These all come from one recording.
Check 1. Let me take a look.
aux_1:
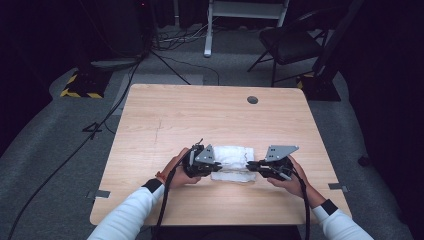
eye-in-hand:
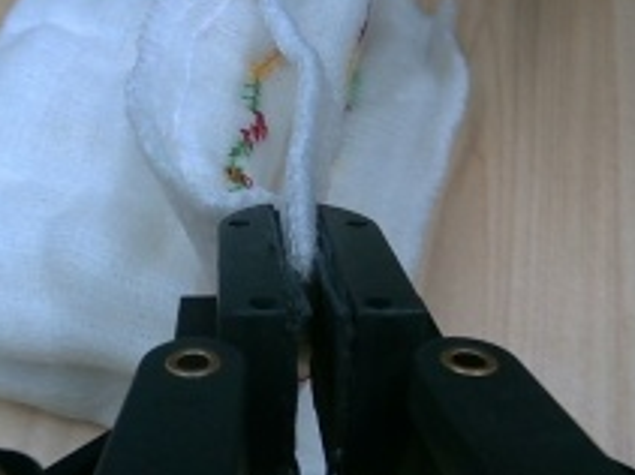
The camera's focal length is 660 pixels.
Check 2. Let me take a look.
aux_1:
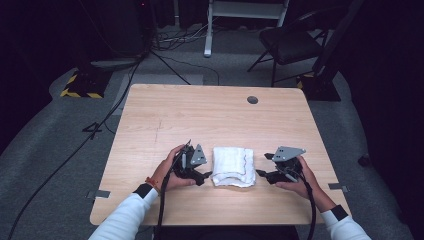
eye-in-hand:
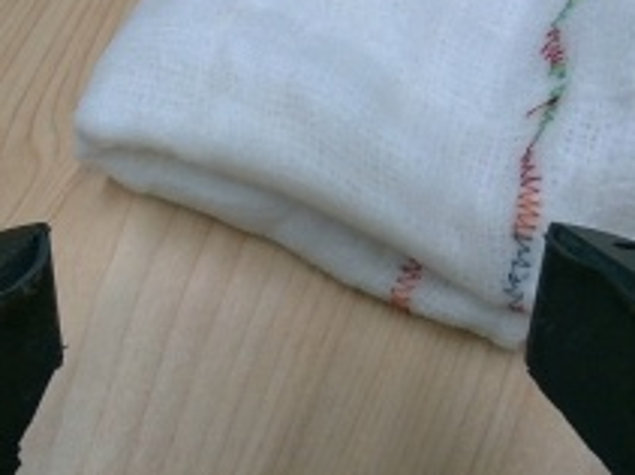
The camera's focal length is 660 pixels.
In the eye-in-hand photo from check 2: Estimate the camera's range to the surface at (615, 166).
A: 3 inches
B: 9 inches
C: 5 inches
C
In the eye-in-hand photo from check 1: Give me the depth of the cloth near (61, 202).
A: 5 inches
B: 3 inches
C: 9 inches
A
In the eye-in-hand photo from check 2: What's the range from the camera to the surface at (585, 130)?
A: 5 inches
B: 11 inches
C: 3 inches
A
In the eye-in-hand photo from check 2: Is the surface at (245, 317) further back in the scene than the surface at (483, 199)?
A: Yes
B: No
A
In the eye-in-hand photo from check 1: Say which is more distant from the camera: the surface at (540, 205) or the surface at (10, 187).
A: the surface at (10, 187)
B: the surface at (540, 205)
B
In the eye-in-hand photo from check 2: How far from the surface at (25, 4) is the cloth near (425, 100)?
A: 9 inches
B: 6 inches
B
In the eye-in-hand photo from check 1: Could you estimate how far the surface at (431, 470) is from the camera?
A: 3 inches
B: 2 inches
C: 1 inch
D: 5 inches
A
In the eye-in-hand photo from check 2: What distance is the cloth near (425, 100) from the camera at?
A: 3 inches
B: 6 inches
B
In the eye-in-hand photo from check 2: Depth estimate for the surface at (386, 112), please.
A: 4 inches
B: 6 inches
B
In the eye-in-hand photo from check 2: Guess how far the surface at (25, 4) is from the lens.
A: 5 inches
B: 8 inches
B
